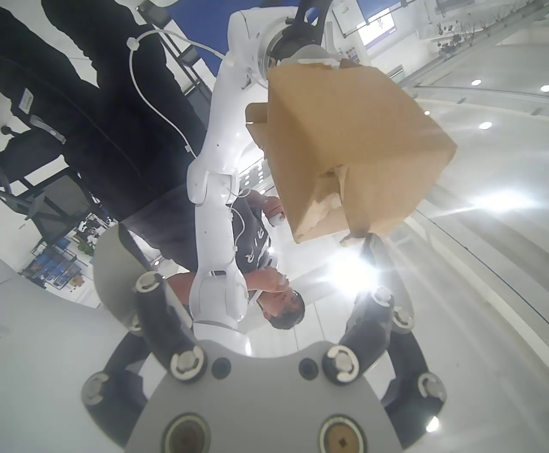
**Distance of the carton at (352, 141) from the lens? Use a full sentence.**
Measured from the camera, the carton at (352, 141) is 9.1cm away.

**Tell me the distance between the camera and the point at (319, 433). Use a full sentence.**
The camera's distance to the point at (319, 433) comes out to 4.6cm.

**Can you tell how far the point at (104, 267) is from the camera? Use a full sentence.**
From the viewpoint of this photo, the point at (104, 267) is 7.5cm away.

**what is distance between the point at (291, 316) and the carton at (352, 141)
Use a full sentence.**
The Euclidean distance from the point at (291, 316) to the carton at (352, 141) measures 103.7cm.

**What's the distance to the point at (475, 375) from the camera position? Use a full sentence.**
The point at (475, 375) lies at roughly 336.6cm from the camera.

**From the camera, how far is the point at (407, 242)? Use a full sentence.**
The camera's distance to the point at (407, 242) comes out to 538.2cm.

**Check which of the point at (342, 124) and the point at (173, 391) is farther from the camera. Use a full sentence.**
Of the two, the point at (342, 124) and the point at (173, 391), the farther is the point at (342, 124).

